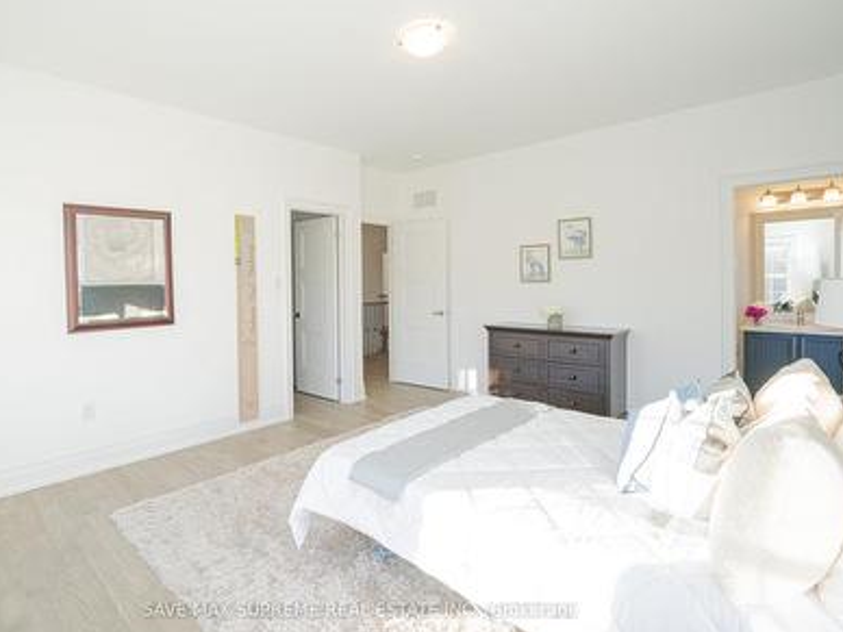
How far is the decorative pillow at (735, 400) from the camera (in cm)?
178.9
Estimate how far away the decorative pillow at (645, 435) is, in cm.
168.3
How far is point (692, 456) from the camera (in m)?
1.506
